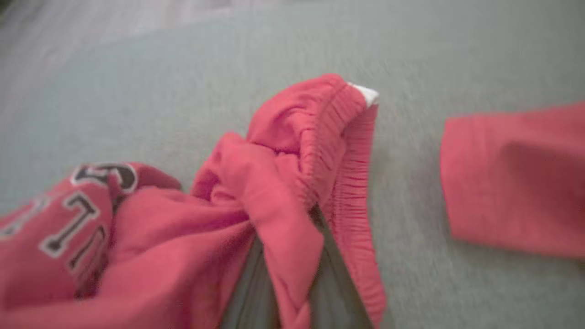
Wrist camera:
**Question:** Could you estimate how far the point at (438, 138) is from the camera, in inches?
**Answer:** roughly 5.6 in

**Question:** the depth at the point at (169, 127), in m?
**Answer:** roughly 0.179 m

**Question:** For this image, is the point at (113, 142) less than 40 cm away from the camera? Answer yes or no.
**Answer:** yes

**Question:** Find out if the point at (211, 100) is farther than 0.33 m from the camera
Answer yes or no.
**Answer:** no

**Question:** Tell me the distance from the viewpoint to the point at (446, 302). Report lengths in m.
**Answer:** roughly 0.105 m

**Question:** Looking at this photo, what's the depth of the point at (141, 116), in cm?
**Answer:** roughly 19.1 cm

